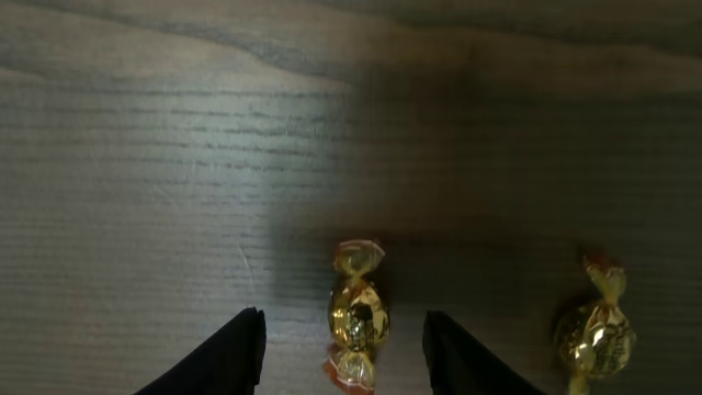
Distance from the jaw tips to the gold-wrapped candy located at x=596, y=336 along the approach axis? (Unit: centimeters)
1.1
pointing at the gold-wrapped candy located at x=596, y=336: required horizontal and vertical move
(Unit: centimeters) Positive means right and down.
8.1, 2.1
